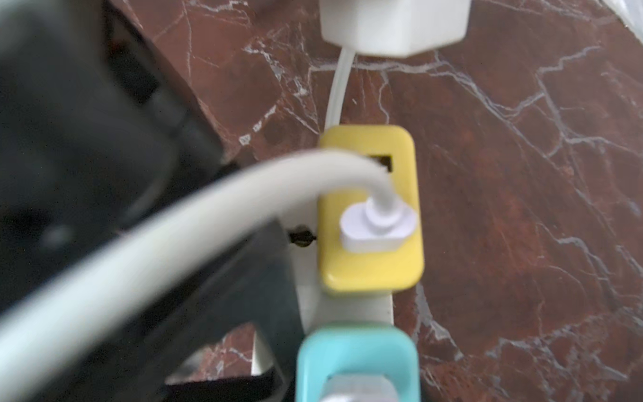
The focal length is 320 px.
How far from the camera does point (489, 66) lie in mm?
187

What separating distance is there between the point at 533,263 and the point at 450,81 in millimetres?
106

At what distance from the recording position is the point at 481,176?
0.534ft

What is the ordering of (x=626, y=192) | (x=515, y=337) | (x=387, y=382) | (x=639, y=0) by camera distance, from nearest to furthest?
(x=387, y=382), (x=515, y=337), (x=626, y=192), (x=639, y=0)

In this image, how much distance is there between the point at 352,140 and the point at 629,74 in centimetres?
22.2

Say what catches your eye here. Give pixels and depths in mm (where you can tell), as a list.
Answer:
- white cable (147, 251)
- teal adapter (305, 388): 65 mm

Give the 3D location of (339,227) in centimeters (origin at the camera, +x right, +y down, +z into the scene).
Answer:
(0.4, 0.6, 7.5)

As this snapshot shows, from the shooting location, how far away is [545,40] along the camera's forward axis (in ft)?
0.635

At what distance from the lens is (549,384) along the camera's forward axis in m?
0.130

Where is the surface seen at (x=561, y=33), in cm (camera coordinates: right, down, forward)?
(15.8, -10.2, 19.6)

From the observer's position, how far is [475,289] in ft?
0.472

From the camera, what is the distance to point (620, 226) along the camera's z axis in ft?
0.500

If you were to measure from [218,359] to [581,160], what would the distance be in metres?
0.207

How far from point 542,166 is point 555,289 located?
6.2cm

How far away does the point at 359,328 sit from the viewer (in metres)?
0.068

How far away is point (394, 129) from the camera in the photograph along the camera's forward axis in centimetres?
8.4

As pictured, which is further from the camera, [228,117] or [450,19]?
[228,117]
